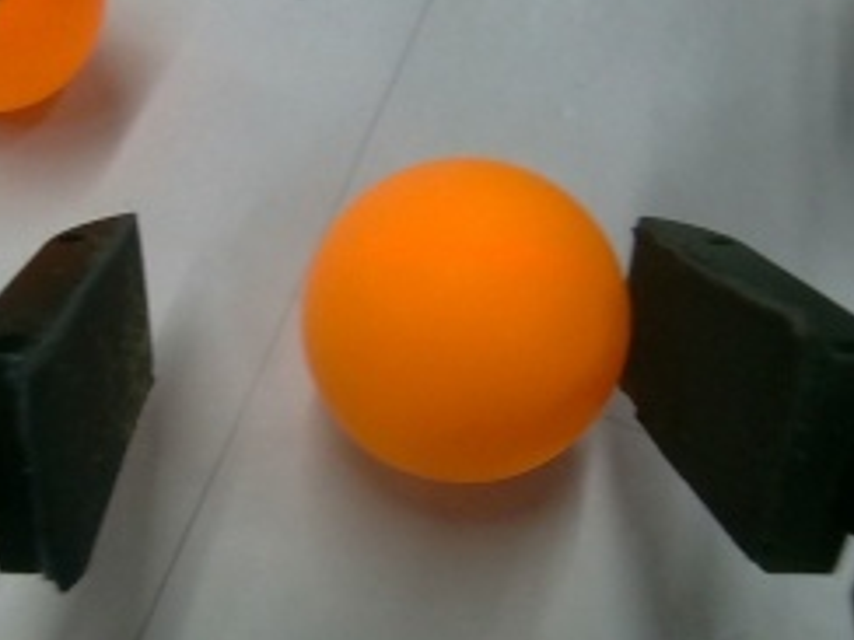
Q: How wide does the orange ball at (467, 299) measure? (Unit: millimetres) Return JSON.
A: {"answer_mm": 36}
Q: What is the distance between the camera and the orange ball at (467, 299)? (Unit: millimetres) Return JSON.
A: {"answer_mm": 79}
